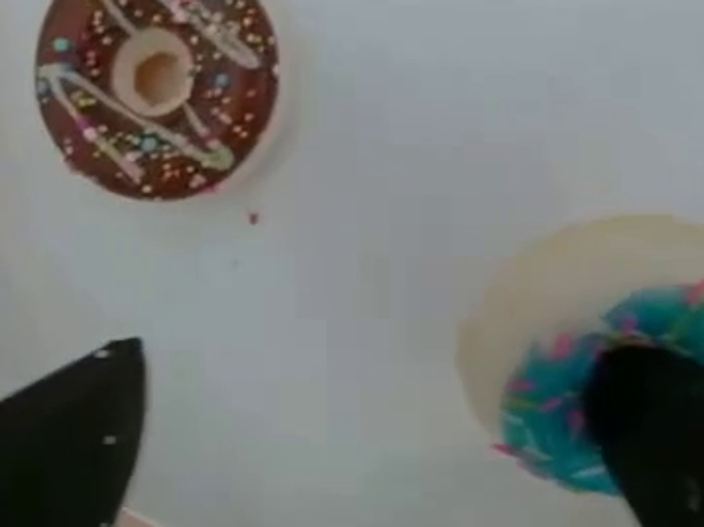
Input: How far across, left or right, is the white plate at (455, 56) from the jaws? Use centimetres. Answer in JSON. Use signs: + is left.
Output: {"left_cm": -2.1}
